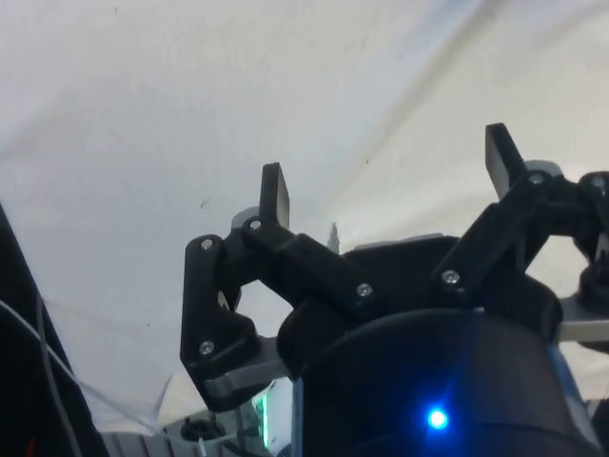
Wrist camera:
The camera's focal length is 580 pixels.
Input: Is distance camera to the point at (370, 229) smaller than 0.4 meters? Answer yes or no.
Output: No
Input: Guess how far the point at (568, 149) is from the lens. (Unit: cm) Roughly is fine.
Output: 63 centimeters
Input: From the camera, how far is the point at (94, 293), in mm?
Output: 750 millimeters
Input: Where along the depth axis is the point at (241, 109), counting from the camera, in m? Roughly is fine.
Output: 0.59 meters
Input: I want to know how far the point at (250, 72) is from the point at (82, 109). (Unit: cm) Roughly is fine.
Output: 17 centimeters
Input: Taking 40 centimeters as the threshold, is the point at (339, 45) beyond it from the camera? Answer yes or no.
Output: Yes
